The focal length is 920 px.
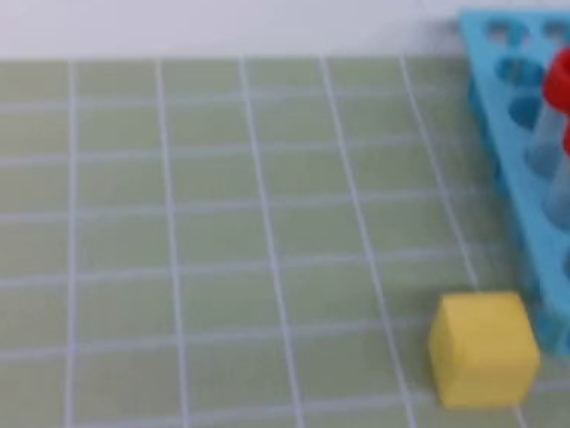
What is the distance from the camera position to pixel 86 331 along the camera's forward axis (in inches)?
17.42

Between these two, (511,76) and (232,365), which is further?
(511,76)

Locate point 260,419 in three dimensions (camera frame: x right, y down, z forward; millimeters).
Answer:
(-11, 93, 412)

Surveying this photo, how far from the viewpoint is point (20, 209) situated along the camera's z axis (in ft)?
1.632

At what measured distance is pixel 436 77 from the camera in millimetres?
600

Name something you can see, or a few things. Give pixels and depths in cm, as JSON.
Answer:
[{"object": "yellow cube", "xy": [484, 347], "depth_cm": 39.9}]

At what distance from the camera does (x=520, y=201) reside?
1.462 feet

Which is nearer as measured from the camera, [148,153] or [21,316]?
[21,316]

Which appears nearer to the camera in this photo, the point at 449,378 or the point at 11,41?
the point at 449,378

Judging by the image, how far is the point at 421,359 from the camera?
0.440 m

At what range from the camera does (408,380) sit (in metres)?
0.431

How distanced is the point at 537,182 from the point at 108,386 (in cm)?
22.9

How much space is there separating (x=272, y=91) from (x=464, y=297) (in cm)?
21.9

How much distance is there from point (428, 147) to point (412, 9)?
99 millimetres

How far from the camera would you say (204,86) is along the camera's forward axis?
0.580 m

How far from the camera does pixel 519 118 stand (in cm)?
50.1

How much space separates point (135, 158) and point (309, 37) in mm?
147

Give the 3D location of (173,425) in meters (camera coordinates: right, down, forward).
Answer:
(-0.050, 0.094, 0.409)
